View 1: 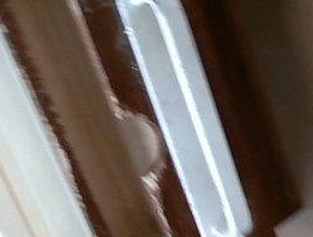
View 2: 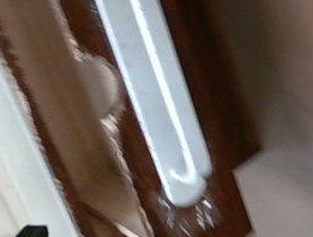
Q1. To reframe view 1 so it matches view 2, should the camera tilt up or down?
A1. down

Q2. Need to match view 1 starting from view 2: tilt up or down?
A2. up

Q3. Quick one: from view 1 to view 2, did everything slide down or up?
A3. up

